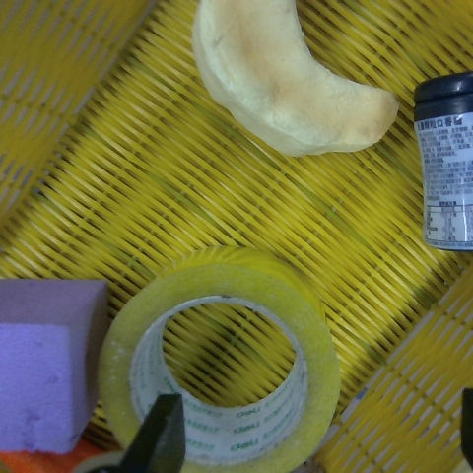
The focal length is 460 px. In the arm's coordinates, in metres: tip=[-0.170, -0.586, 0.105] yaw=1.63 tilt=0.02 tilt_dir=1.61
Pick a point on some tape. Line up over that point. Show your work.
Tape: at (271, 434)
Going straight down, the gripper lands at: (310, 351)
Error right in the image ≈ -0.020 m
Error up in the image ≈ -0.048 m
Image right, in the arm's axes = (cos(yaw), sin(yaw)) = (cos(1.63), sin(1.63)) = (-0.059, 0.998)
Image up, in the arm's axes = (-sin(yaw), cos(yaw)) = (-0.998, -0.059)
Move = error right × image right + error up × image up = -0.020 × (-0.059, 0.998) + (-0.048) × (-0.998, -0.059) = (0.049, -0.017) m
Target = tip + move = (-0.170, -0.586) + (0.049, -0.017) = (-0.121, -0.603) m
Distance to move = √(0.049² + (-0.017)²) = 0.052 m
Lined up before the move (within 0.02 m)? 0.052 ≥ 0.02, so no
